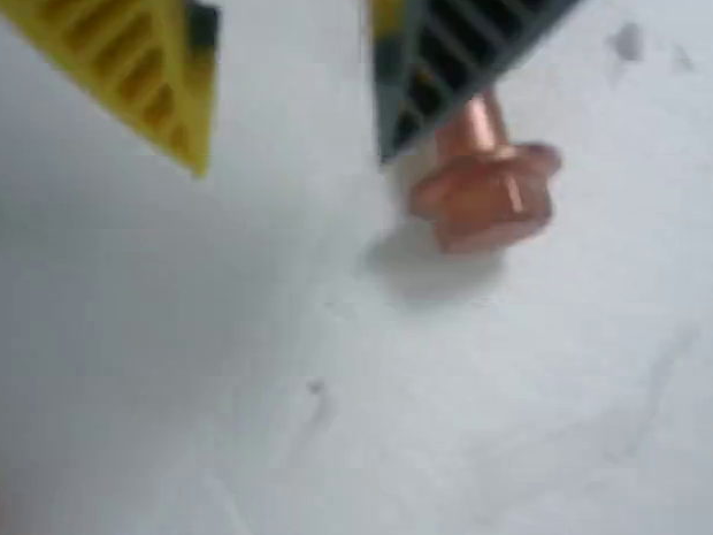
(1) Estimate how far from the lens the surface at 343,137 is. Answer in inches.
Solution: ~6.1 in
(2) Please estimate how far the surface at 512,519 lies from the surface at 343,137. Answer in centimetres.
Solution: ~12.8 cm
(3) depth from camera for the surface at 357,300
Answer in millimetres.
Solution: ~159 mm
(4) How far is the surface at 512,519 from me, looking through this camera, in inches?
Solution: ~6.5 in
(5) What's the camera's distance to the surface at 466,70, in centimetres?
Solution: ~8.8 cm
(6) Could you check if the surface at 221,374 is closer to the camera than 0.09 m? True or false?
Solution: False
